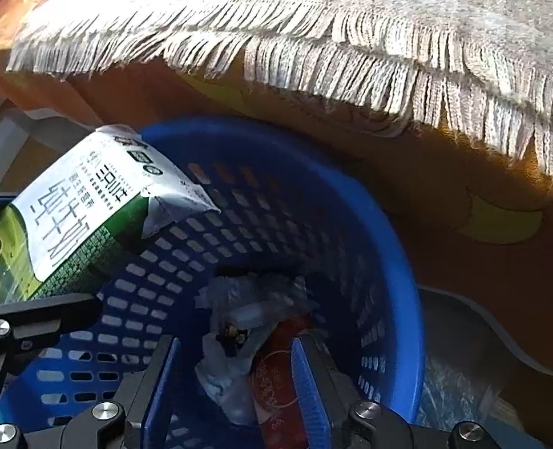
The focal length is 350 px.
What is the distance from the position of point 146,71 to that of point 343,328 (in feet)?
0.875

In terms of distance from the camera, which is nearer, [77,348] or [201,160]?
[201,160]

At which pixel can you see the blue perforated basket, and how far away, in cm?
(392,274), 13.0 cm

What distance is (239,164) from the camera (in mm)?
194

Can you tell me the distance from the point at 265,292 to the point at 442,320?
189 millimetres

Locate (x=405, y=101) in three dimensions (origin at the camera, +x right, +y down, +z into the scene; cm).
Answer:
(4.1, -3.9, 10.1)

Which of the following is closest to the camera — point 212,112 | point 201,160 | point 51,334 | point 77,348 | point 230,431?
point 51,334

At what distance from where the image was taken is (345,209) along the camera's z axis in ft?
0.490

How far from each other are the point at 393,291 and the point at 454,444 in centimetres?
6.9

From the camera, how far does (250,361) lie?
0.319 metres

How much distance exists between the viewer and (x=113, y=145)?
0.153 m

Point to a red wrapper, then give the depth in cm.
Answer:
(278, 400), 25.9 cm

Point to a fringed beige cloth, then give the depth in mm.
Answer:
(415, 6), 112 mm

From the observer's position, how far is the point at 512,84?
92 millimetres

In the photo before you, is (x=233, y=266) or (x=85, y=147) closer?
(x=85, y=147)

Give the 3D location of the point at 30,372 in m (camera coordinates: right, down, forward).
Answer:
(-0.167, 0.100, 0.182)

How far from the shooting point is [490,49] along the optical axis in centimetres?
9.8

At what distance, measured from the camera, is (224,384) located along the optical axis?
1.074 ft

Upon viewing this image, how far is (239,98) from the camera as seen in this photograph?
14.4 cm

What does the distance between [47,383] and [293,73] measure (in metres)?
0.246
